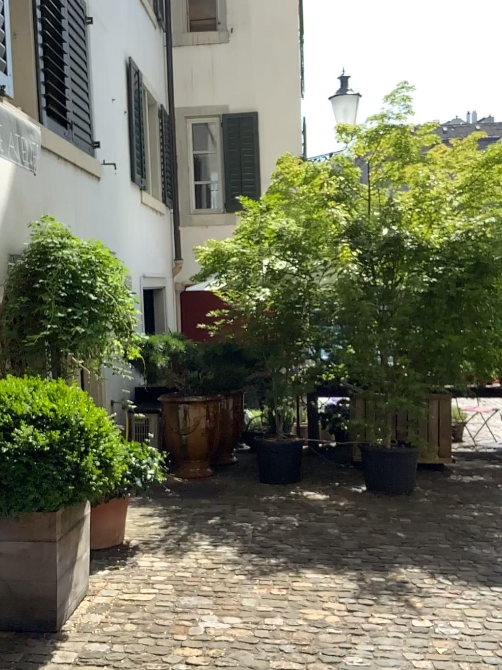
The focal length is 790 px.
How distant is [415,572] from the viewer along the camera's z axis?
461 cm

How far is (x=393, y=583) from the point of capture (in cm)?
437

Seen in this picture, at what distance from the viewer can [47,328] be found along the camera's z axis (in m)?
4.67

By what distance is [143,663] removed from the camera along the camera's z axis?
3.21 m

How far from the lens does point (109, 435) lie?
152 inches

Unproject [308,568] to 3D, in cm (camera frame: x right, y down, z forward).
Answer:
(34, 137, 465)

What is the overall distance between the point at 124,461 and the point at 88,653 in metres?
0.89

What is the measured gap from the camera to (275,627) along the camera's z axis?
12.0ft

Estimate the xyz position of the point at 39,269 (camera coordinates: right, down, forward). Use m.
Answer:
(-1.27, -0.39, 4.71)

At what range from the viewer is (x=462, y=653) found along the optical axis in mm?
3393

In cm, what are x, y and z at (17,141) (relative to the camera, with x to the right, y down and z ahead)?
(-86, -72, 290)

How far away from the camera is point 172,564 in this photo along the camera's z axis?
4649 mm

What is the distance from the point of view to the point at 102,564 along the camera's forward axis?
15.1 ft
